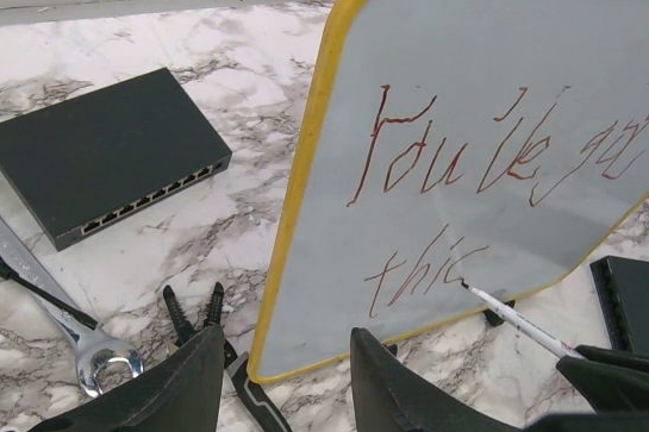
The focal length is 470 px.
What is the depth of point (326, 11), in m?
0.540
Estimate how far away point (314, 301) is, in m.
0.272
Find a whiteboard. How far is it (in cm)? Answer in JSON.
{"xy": [490, 125], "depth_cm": 21.3}
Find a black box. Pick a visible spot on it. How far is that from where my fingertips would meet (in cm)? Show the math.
Where the fingertips would meet: at (286, 338), depth ~ 14.9 cm
Black box: at (87, 160), depth ~ 35.3 cm
Forward = object depth - fingertip depth = 35.3 - 14.9 = 20.4 cm
Right of the fingertips ~ -16.1 cm
Down from the fingertips ~ -11.0 cm
Distance = sqrt(forward**2 + right**2 + down**2) = sqrt(20.4**2 + (-16.1)**2 + (-11.0)**2) = 28.2 cm
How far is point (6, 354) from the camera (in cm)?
31.0
